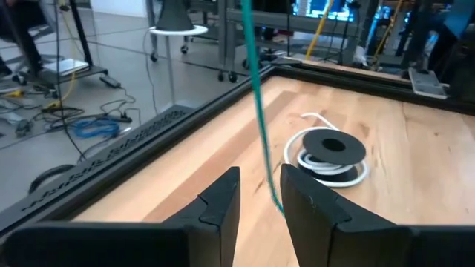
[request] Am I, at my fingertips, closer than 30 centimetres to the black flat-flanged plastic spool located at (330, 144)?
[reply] yep
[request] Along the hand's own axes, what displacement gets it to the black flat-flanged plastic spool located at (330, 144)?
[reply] right 9.4 centimetres, down 4.9 centimetres, forward 16.0 centimetres
